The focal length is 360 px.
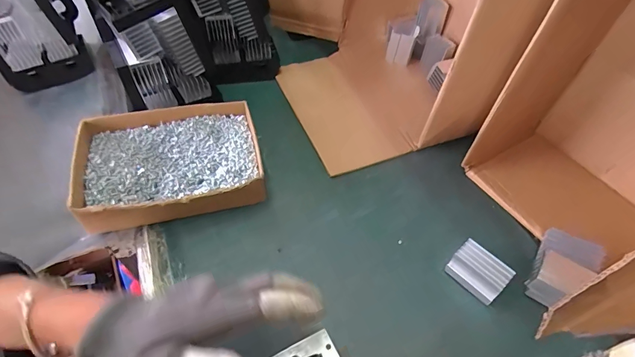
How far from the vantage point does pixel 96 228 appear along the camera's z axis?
0.398 m

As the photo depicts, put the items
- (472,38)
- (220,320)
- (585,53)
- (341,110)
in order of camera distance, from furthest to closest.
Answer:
1. (341,110)
2. (585,53)
3. (472,38)
4. (220,320)

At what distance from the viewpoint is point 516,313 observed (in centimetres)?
37.2

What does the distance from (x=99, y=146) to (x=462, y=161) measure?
46.9 centimetres

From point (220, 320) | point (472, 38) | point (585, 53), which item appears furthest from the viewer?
point (585, 53)

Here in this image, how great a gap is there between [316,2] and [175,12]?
26.1cm

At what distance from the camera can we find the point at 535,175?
54.6cm

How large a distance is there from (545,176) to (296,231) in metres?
0.390

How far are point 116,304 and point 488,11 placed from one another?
15.71 inches

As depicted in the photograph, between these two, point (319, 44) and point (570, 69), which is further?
point (319, 44)

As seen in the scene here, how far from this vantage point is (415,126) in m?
0.547

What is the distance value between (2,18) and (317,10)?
0.462m

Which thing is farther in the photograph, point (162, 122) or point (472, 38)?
point (162, 122)

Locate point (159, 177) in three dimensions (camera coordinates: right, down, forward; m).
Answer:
(-0.194, -0.001, 0.442)

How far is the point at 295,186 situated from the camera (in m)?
0.466

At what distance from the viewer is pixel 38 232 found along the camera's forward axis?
16.72 inches

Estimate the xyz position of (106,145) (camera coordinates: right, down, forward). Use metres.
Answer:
(-0.269, -0.043, 0.461)

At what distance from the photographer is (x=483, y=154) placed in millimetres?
478

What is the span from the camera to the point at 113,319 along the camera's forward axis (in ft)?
0.781

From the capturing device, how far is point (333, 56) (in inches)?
25.07

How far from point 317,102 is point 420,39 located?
0.724 ft

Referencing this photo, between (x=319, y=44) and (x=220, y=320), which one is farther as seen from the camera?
(x=319, y=44)

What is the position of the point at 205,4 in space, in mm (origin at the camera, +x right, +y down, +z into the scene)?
(-157, -242, 503)
